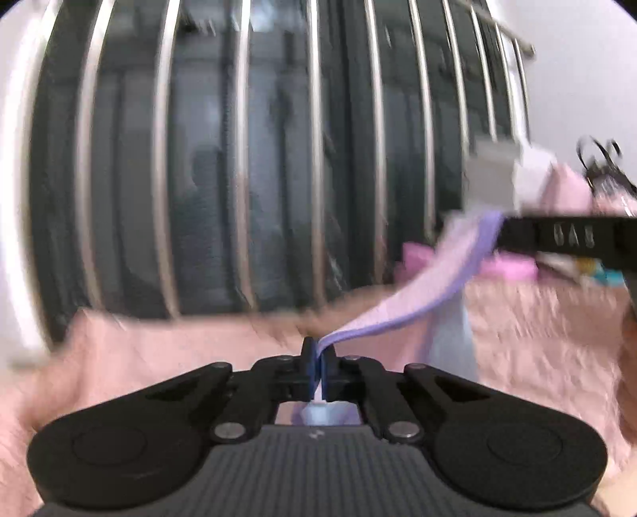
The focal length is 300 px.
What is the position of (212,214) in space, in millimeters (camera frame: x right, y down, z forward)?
(-172, -92, 460)

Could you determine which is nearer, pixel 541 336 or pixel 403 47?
pixel 541 336

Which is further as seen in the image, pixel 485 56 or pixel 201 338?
pixel 485 56

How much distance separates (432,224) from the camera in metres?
0.60

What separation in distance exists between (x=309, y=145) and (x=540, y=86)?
3.006ft

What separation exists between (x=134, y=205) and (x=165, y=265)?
11.3 centimetres

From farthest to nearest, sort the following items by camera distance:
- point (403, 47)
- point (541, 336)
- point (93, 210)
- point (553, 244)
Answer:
point (403, 47) > point (93, 210) > point (541, 336) > point (553, 244)

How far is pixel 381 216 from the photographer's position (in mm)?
545

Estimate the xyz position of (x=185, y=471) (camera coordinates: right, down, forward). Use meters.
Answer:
(-0.024, 0.036, 0.041)

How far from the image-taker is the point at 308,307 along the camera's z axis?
55.3 cm

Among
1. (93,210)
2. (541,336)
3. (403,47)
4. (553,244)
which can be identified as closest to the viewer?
(553,244)

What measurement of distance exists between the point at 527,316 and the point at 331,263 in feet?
1.26

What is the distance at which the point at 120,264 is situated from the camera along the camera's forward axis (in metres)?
0.42

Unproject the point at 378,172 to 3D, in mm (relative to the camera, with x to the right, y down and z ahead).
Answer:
(111, -185, 526)

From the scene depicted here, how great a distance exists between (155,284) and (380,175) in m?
0.44

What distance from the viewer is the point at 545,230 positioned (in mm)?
146

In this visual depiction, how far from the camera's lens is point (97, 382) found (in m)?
0.30

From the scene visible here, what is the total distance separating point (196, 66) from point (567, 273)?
71.1 centimetres

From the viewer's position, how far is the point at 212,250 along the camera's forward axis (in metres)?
0.47

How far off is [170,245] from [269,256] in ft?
0.56

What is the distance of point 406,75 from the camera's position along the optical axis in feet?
1.86

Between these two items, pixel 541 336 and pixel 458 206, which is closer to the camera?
pixel 541 336

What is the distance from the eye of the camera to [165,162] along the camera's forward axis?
0.40 metres
